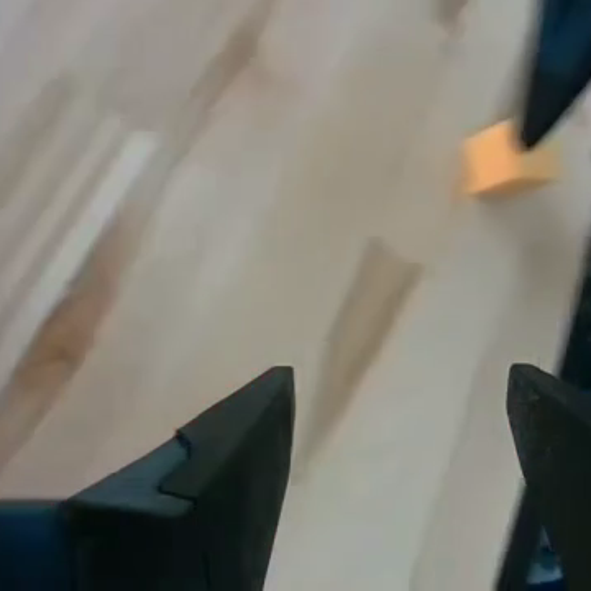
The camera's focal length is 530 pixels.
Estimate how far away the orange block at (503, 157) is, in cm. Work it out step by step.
True size ~ 4.2 cm
Edges: (466, 166), (551, 146)
Size in the image = sqrt((551 - 466)**2 + (166 - 146)**2) = 87 px
Distance = focal length * true size / size in the image = 530 * 4.2 / 87 = 25.6 cm
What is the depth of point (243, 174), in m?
0.21
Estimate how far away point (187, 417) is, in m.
0.19
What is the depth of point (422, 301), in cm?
25.1
